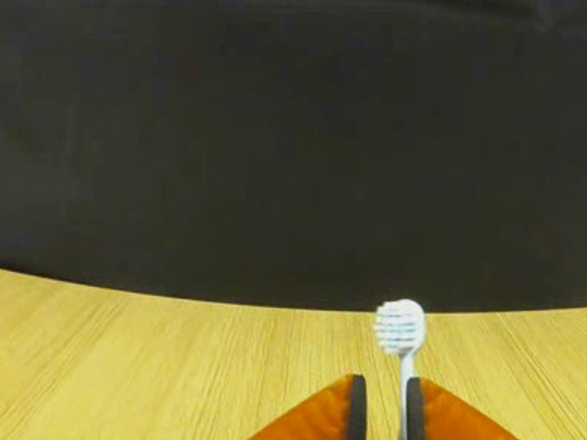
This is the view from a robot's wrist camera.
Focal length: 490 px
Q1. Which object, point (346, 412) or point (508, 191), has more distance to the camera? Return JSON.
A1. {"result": "point (508, 191)"}

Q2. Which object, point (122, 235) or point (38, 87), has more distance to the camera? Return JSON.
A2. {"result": "point (122, 235)"}

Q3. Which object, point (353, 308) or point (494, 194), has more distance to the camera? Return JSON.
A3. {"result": "point (353, 308)"}

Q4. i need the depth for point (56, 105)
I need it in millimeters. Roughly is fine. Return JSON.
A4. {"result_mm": 412}

